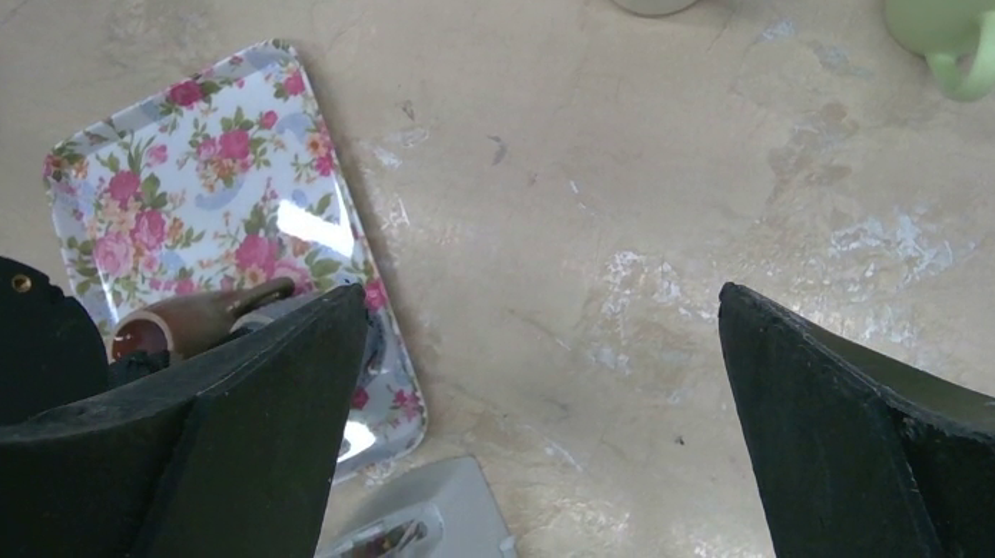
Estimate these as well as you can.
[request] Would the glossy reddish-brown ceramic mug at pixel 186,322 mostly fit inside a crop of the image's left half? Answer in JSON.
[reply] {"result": "yes"}
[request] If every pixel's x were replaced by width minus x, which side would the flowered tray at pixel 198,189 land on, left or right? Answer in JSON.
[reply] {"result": "right"}
